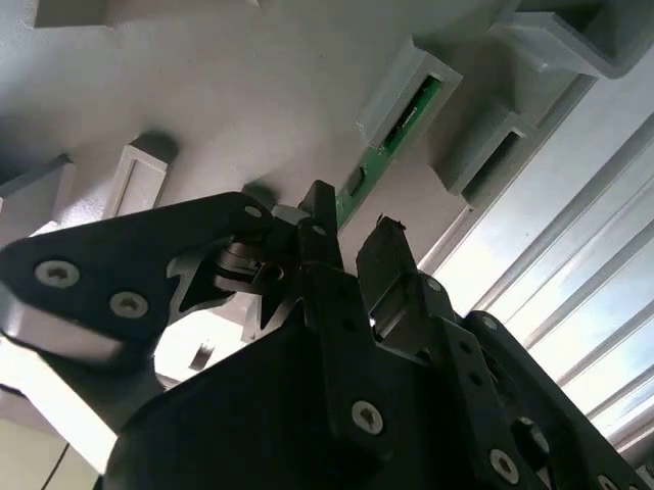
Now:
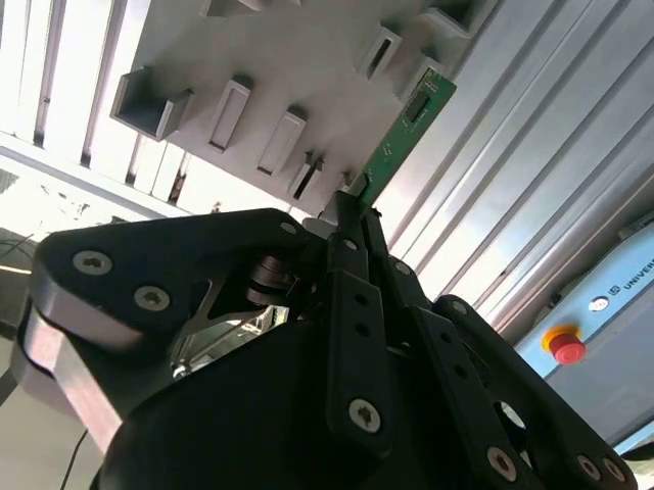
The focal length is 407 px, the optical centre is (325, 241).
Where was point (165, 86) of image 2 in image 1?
[22, 149]
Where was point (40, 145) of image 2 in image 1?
out of view
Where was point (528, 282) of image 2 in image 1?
[613, 428]
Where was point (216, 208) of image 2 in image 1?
hidden
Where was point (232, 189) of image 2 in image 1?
hidden
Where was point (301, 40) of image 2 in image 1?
[260, 73]
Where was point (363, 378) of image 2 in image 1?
on the gripper
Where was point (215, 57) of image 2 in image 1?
[103, 102]
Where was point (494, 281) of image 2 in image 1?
hidden
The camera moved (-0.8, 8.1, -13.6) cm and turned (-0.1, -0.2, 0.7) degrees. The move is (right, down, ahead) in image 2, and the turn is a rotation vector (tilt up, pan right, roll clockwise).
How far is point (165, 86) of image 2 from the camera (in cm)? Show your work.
Same point in image 1: (22, 149)
Lens distortion: small
Corrected for the turn = (22, 149) rotated by (0.1, 0.2, -0.7) degrees = (23, 152)
Shift in x = 23 - 165 = -142 px
Pixels from centre = 23 - 325 = -302 px
Depth = (focal length × move right - pixels from centre × move ahead) / shift = (407 × (-0.8) - (-302) × (-13.6)) / (-142) = (-325.6 - 4107.2) / (-142) = -4432.8 / (-142) = 31.2 cm
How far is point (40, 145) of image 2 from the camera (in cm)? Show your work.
Same point in image 1: out of view, so can't triangulate
Depth ≈ 34.6 cm
